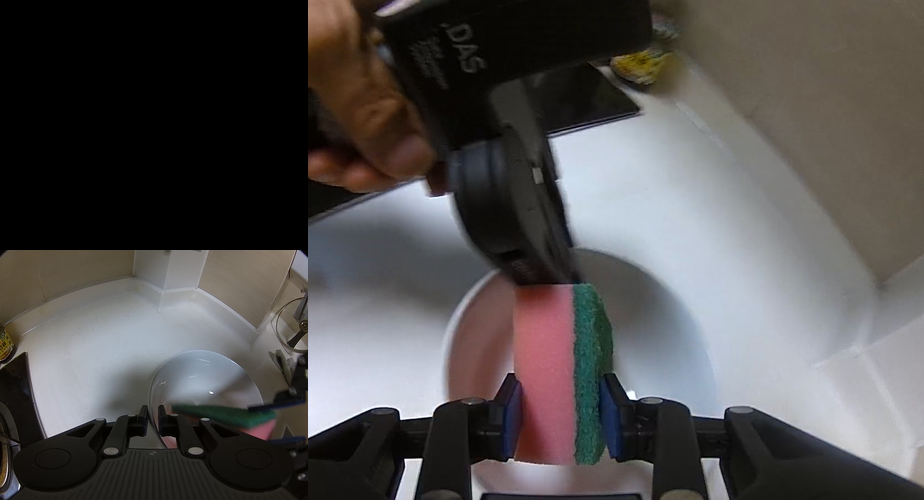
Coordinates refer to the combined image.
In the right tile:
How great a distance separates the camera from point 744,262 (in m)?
0.43

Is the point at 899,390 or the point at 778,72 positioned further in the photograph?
the point at 778,72

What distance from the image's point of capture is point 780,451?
73 mm

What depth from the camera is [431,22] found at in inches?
4.42

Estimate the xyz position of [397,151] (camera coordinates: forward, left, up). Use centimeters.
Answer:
(14.2, 8.3, 4.0)

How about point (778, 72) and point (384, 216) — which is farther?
point (778, 72)

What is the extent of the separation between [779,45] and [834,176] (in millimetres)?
171

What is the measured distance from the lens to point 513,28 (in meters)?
0.12

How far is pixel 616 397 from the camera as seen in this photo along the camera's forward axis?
0.359 feet

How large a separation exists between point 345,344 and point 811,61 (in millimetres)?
532

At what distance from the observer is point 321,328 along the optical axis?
0.708 feet

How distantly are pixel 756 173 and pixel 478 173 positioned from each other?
454 mm

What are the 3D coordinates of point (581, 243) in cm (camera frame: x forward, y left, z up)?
(34.3, 2.9, 0.5)

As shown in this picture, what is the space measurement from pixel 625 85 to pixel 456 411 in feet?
1.64

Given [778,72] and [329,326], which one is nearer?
[329,326]

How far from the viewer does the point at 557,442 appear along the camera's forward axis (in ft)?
0.40

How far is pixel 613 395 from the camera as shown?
0.11 metres
